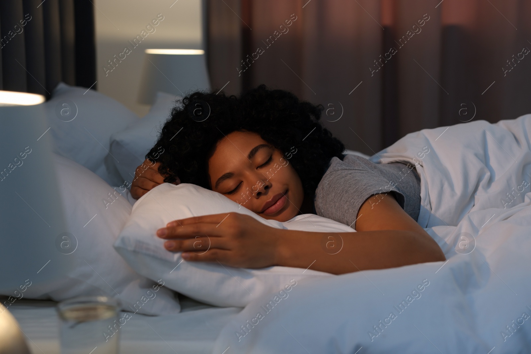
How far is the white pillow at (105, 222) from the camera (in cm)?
194.5
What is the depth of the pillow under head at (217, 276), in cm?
193.7
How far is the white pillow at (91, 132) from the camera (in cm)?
243.3
